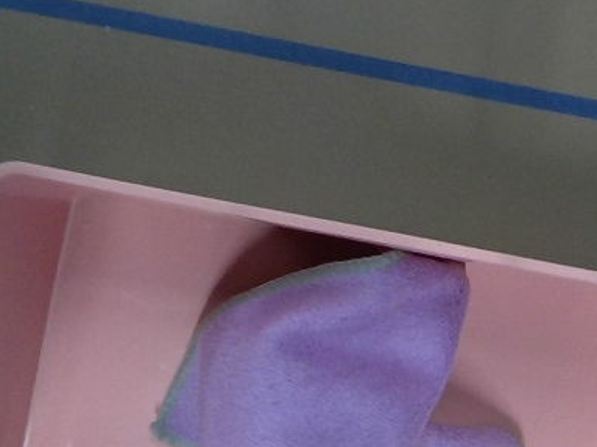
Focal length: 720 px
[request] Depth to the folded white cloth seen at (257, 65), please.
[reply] There isn't a folded white cloth in this view.
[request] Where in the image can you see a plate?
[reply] This image doesn't seem to have a plate in it.
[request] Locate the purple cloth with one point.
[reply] (342, 397)
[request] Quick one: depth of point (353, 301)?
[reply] It's about 0.291m away.
